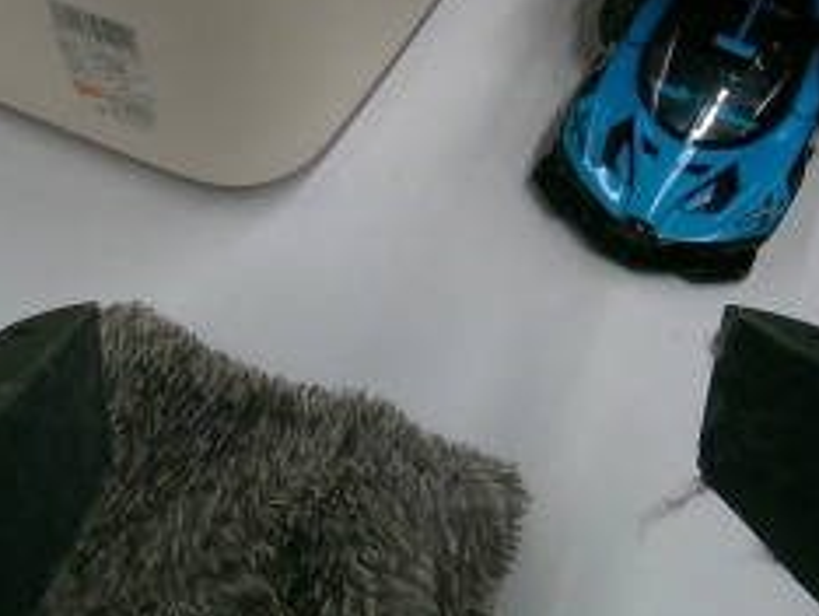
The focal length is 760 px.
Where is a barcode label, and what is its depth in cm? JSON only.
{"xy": [75, 22], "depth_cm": 18.9}
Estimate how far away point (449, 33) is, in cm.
27.8
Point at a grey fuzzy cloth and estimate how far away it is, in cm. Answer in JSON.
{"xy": [292, 558], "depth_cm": 14.3}
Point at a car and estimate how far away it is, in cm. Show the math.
Position in the image: (670, 166)
Endpoints: (613, 41), (815, 128)
Size in pixels = √((815 − 613)² + (128 − 41)²) = 220 px
True size ≈ 6.4 cm
Depth = focal length × true size ÷ size in pixels = 760 × 6.4 ÷ 220 = 22.1 cm
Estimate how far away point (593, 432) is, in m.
0.19
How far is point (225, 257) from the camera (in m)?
0.22
